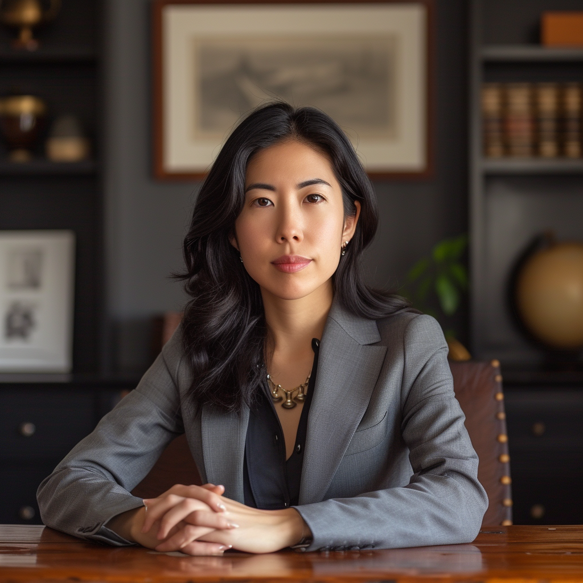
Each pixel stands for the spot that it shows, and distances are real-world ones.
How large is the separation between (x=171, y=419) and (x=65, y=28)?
2.43m

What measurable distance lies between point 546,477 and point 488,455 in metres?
1.19

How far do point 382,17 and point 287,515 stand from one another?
2679mm

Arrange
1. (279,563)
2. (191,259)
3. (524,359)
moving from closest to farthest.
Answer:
1. (279,563)
2. (191,259)
3. (524,359)

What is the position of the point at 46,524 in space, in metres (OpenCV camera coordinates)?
(-0.45, 0.43, 1.24)

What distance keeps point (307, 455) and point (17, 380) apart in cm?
179

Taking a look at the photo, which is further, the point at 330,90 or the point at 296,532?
the point at 330,90

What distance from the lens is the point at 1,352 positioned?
3.17 metres

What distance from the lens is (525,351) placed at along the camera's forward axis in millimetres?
3156

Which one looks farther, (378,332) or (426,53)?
(426,53)

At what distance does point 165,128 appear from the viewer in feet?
10.5

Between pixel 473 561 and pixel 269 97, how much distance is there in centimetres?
263

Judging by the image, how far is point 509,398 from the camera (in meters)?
2.61

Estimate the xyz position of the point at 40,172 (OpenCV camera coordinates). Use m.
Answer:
(-1.13, -0.54, 3.05)

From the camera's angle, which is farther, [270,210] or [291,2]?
[291,2]

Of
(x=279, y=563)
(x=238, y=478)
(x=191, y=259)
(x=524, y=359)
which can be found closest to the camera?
(x=279, y=563)

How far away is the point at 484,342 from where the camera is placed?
3146 millimetres

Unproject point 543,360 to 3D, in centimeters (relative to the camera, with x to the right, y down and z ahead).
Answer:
(117, 32, 312)

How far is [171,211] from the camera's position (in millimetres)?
3258

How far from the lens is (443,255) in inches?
115

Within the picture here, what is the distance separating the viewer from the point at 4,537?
3.57ft

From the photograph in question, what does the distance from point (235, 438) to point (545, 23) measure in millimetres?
2464

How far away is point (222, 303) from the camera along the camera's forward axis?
1.65 metres
